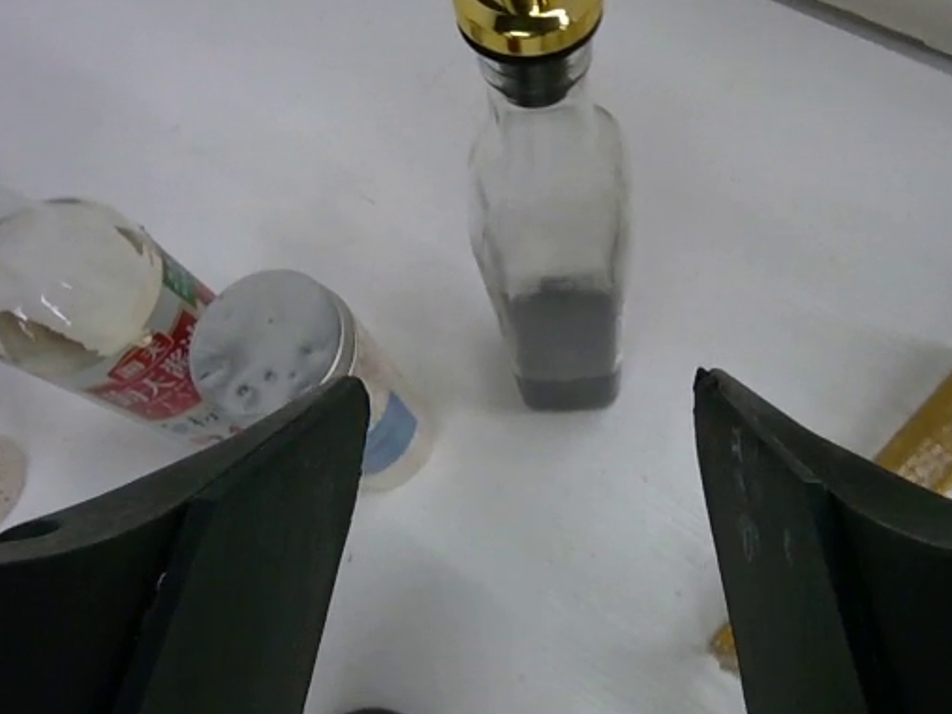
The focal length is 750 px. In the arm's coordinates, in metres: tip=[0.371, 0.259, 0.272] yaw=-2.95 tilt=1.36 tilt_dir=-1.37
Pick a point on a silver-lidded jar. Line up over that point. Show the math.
Silver-lidded jar: at (275, 335)
Spot straight below the gripper: (572, 566)
Offset right in the picture ≈ -0.098 m
Offset up in the picture ≈ 0.056 m
Picture right, in the arm's axes = (cos(yaw), sin(yaw)) = (cos(-2.95), sin(-2.95)) = (-0.982, -0.190)
Picture up, in the arm's axes = (-sin(yaw), cos(yaw)) = (0.190, -0.982)
Move = offset right × picture right + offset up × picture up = -0.098 × (-0.982, -0.190) + 0.056 × (0.190, -0.982) = (0.107, -0.036) m
Goal = tip + move = (0.371, 0.259) + (0.107, -0.036) = (0.478, 0.223) m
Length of the move = √(0.107² + (-0.036)²) = 0.113 m
Lined up to begin with (within 0.02 m)? 0.113 ≥ 0.02, so no
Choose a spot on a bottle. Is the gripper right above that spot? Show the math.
Bottle: at (70, 295)
Spot straight below the gripper: (572, 566)
Offset right in the picture ≈ -0.164 m
Offset up in the picture ≈ 0.063 m
Picture right, in the arm's axes = (cos(yaw), sin(yaw)) = (cos(-2.95), sin(-2.95)) = (-0.982, -0.190)
Picture up, in the arm's axes = (-sin(yaw), cos(yaw)) = (0.190, -0.982)
Move = offset right × picture right + offset up × picture up = -0.164 × (-0.982, -0.190) + 0.063 × (0.190, -0.982) = (0.173, -0.031) m
Goal = tip + move = (0.371, 0.259) + (0.173, -0.031) = (0.544, 0.228) m
Length of the move = √(0.173² + (-0.031)²) = 0.176 m
Lined up (within 0.02 m)? 0.176 ≥ 0.02, so no
